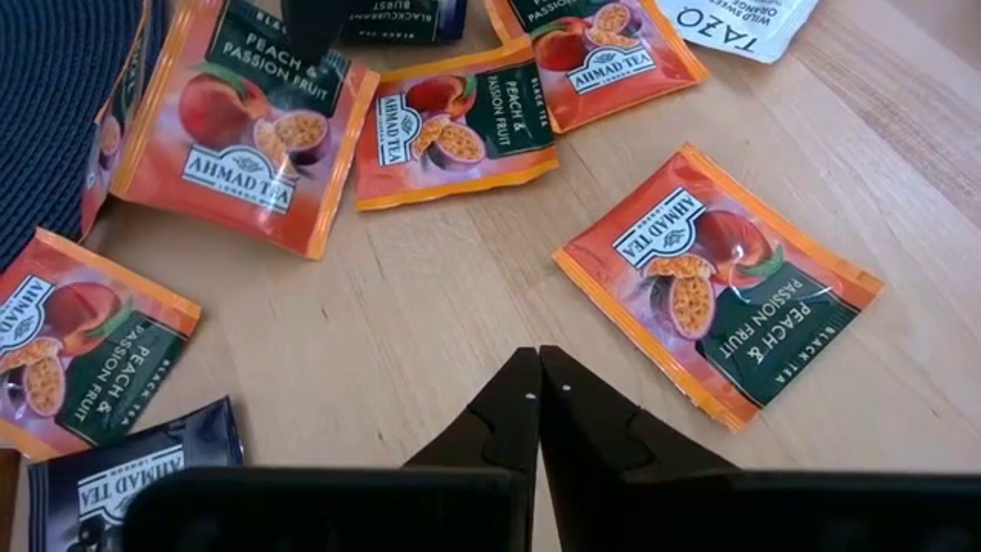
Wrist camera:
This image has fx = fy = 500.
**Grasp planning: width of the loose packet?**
about 7.4 cm

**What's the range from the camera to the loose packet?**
about 15.3 cm

